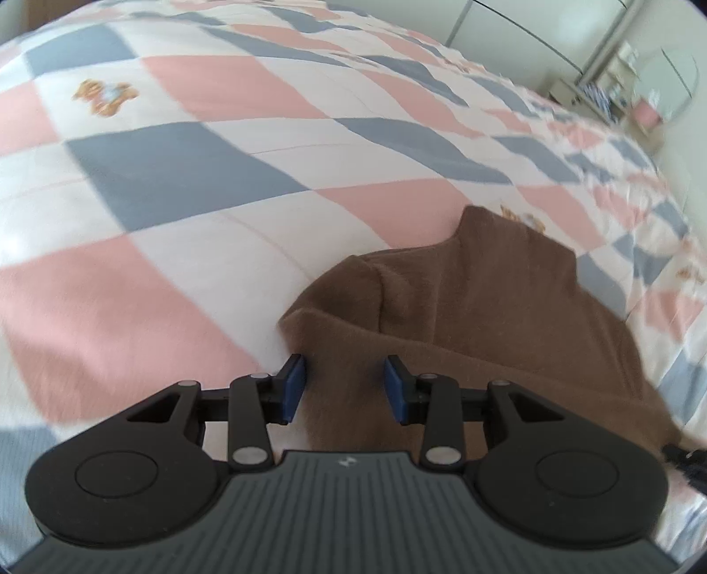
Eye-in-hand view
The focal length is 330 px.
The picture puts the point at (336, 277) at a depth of 0.19 m.
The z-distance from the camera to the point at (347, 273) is 0.19 m.
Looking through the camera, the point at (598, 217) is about 0.45 m away.
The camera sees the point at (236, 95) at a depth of 0.29 m.
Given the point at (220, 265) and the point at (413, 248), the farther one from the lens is the point at (413, 248).
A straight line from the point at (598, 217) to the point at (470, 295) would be 0.44 m long.
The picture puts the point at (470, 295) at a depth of 0.22 m.
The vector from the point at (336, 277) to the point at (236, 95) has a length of 0.24 m.
